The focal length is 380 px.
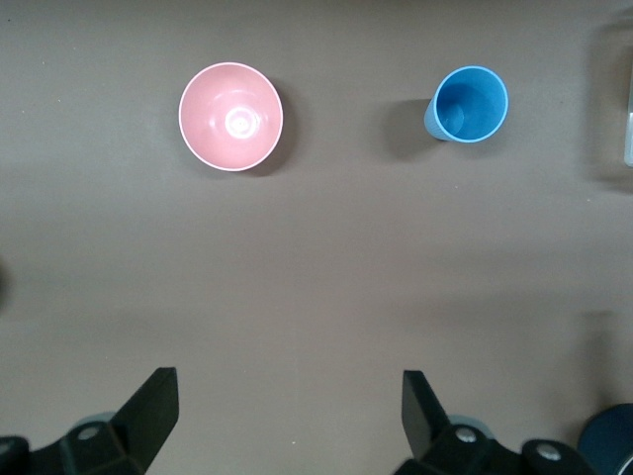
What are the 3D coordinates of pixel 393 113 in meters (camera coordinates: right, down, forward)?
(0.103, -0.175, 0.531)

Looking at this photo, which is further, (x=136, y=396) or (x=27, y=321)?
(x=27, y=321)

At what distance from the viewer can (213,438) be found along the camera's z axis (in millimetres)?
623

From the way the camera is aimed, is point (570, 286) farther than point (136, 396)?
Yes

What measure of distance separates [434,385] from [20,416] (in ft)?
2.229

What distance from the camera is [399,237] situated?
55.8 centimetres

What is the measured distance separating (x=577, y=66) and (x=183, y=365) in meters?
0.716

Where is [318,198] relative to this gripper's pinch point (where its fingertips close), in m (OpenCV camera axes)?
(0.011, -0.118, 0.390)

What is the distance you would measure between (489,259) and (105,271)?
57.8 cm

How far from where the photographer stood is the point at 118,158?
1.827 feet

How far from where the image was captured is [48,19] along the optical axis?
530mm

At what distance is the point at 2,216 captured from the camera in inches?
22.72

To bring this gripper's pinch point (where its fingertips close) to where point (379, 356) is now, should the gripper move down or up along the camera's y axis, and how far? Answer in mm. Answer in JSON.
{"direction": "down", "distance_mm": 121}

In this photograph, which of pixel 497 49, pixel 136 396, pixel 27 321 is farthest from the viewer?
pixel 27 321

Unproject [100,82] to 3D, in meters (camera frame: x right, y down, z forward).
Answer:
(-0.312, -0.223, 0.541)

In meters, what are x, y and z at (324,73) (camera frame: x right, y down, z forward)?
(0.008, -0.228, 0.527)

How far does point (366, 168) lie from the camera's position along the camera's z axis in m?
0.544

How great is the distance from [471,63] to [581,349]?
45.1 centimetres

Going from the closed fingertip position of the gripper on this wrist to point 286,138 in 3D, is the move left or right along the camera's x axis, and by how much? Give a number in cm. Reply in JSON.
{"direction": "left", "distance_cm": 3.6}

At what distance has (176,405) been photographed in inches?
5.89

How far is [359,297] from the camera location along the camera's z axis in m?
0.574

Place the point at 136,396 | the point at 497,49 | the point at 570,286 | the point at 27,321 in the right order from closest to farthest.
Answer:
the point at 136,396 < the point at 497,49 < the point at 570,286 < the point at 27,321

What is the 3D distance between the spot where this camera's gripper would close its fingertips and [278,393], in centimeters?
48.1

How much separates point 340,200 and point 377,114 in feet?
0.426

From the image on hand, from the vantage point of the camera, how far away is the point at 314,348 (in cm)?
59.0

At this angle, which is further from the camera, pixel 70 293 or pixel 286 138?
pixel 70 293

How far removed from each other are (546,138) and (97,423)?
597 mm
